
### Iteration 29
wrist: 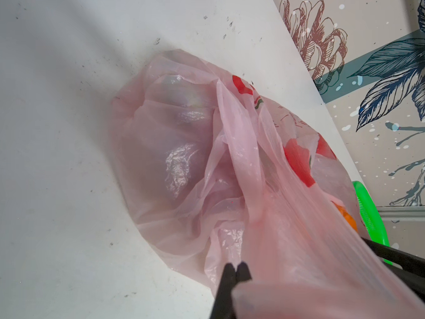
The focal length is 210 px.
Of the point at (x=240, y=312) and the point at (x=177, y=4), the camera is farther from the point at (x=177, y=4).
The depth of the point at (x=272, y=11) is 472 mm.
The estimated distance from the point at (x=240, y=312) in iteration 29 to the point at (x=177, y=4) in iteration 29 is 326 mm.

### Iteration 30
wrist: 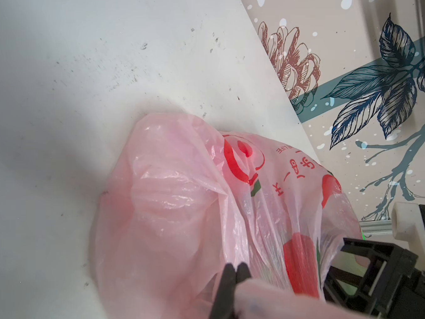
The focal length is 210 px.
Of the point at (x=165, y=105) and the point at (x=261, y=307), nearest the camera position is the point at (x=261, y=307).
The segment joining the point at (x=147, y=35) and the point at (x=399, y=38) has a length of 568 mm.
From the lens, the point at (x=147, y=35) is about 238 mm away.

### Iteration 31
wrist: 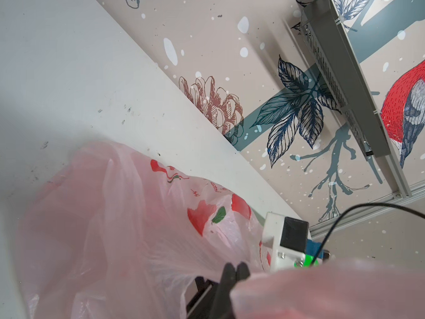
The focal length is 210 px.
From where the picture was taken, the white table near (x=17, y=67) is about 309 mm away.
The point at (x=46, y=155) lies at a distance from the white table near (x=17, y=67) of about 126 mm.
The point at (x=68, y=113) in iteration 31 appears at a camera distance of 333 mm.

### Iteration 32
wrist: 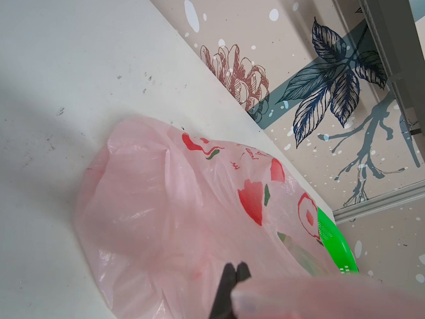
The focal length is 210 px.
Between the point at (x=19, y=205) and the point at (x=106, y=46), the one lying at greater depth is the point at (x=106, y=46).
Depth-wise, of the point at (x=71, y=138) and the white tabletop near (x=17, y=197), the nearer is the white tabletop near (x=17, y=197).

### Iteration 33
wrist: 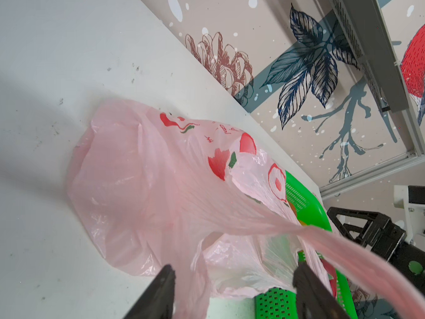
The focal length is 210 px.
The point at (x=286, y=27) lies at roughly 545 mm from the camera.
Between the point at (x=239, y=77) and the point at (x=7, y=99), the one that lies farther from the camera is the point at (x=239, y=77).
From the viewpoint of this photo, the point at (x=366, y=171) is 868 mm away.
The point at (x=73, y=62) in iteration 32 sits 285 mm from the camera.
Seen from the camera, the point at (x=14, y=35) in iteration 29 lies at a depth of 171 mm.
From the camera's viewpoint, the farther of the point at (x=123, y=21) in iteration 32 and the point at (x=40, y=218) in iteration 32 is the point at (x=123, y=21) in iteration 32.
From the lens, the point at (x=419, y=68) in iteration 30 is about 464 mm away.
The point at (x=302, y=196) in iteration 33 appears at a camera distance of 535 mm.
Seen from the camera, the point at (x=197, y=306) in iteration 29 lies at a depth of 234 mm.
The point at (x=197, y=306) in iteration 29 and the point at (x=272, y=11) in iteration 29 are 552 mm apart.
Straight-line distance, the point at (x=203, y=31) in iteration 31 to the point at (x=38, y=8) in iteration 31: 323 mm.
